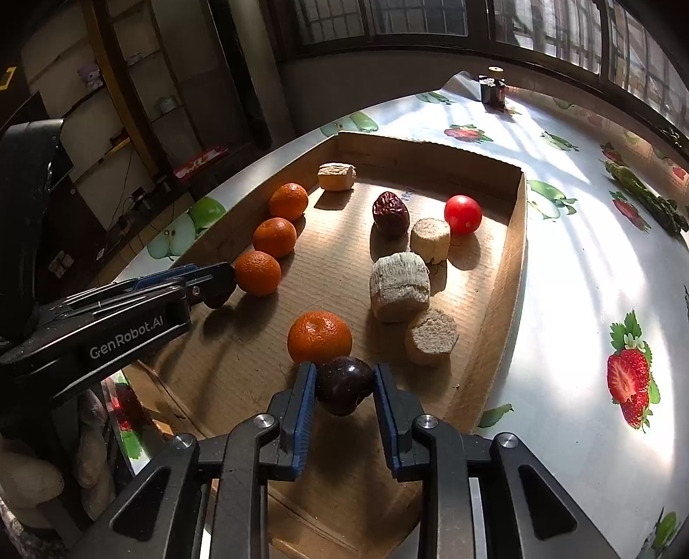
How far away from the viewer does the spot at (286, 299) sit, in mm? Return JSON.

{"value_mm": 179}

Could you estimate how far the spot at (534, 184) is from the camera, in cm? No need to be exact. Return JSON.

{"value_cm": 23}

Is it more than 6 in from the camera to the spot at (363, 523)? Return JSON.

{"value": false}

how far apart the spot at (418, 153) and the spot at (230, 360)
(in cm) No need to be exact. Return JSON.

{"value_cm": 24}

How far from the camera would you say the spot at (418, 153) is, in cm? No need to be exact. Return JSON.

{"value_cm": 24}

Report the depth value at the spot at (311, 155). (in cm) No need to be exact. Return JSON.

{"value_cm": 26}

